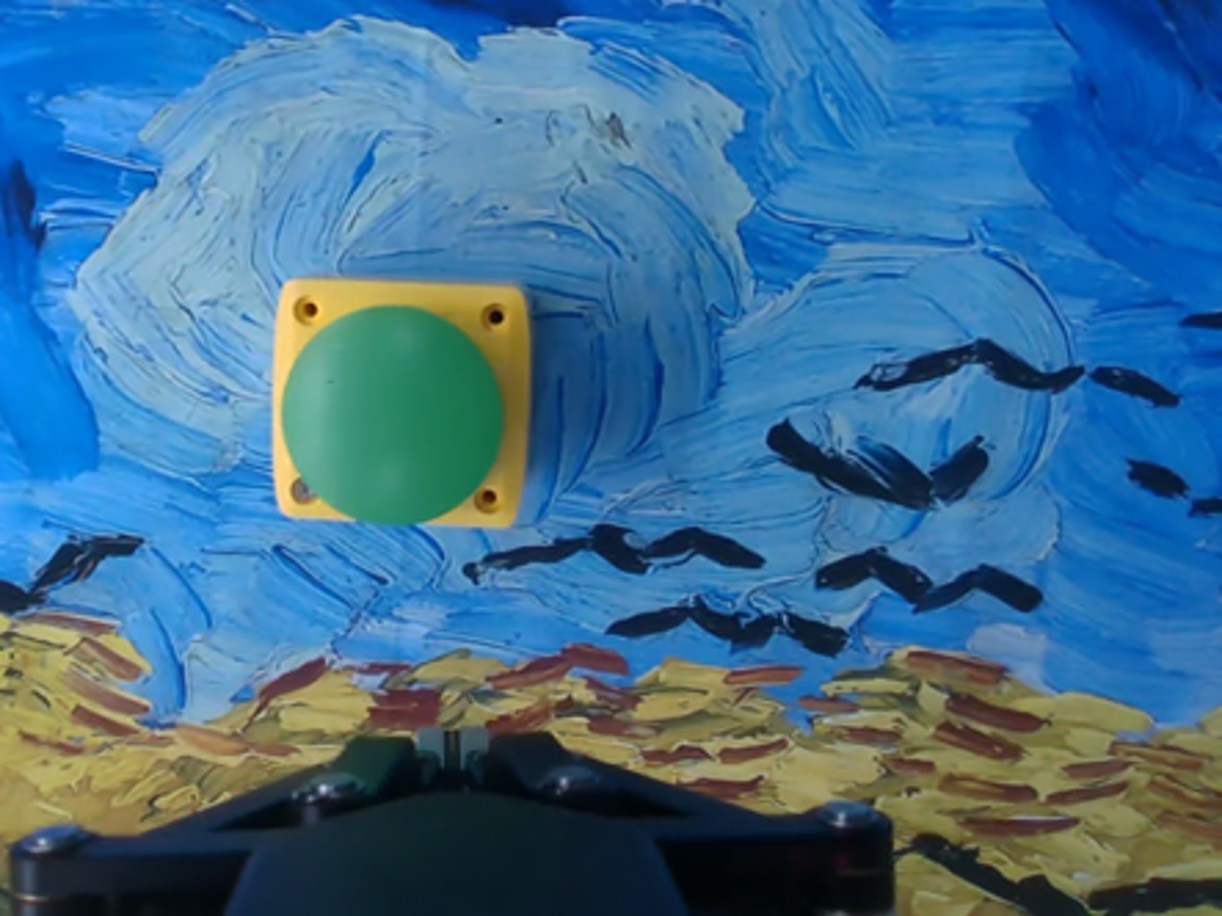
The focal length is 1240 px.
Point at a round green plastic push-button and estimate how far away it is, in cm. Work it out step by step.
Location: (390, 390)
Edges: (282, 415), (500, 415)
Size in the image = 500 − 282 = 218 px
Actual size ≈ 5.8 cm
Depth = focal length × actual size ÷ size in the image = 1240 × 5.8 ÷ 218 = 33.0 cm
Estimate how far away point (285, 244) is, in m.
0.414
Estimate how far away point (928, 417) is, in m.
0.412
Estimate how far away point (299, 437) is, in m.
0.334
